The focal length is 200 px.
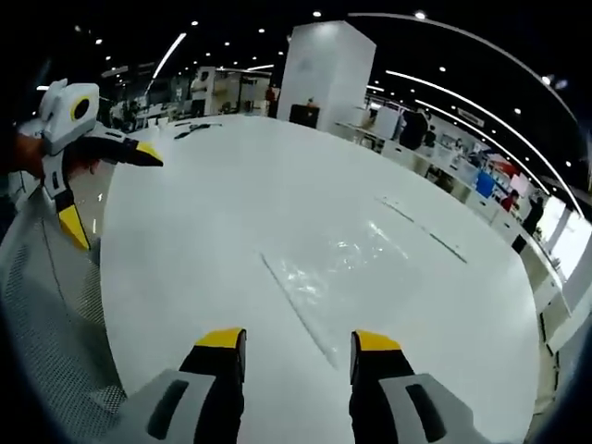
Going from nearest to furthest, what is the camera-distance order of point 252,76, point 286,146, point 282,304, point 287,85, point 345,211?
point 282,304 < point 345,211 < point 286,146 < point 287,85 < point 252,76

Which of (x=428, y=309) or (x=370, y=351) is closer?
(x=370, y=351)

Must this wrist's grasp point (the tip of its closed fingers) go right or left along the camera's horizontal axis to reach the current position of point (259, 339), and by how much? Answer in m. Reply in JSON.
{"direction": "left", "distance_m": 0.048}

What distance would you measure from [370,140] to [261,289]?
4508 millimetres

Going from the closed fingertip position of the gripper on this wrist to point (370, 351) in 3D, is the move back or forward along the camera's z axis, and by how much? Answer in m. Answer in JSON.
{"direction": "back", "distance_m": 0.052}

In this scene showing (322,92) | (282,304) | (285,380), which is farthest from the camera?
(322,92)

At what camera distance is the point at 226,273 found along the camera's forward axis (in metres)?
0.223

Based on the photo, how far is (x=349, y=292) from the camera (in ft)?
0.760

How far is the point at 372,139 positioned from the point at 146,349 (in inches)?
180.03

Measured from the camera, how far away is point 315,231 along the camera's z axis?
315 mm

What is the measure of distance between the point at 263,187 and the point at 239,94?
608.8 cm

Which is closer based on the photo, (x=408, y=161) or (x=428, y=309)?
(x=428, y=309)

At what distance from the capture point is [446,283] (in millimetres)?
269

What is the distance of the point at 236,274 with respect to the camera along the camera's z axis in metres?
0.225

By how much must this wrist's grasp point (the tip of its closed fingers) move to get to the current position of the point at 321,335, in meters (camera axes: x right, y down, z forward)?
(0.014, 0.046, 0.056)

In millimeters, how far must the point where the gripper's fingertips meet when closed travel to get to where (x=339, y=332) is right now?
84

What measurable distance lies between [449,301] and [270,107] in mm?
3926

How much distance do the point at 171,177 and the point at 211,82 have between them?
18.763ft

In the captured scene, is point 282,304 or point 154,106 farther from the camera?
point 154,106

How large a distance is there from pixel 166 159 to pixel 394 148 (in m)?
2.331

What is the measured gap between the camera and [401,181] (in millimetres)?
644

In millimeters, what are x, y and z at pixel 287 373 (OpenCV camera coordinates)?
(-9, 125, 148)

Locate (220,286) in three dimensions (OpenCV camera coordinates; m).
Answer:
(-0.088, 0.056, 0.207)

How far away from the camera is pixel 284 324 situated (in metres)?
0.188

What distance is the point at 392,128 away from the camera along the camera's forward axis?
193.2cm

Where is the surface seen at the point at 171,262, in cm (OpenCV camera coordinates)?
(-16.4, 3.2, 21.6)

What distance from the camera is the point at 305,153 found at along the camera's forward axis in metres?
0.661
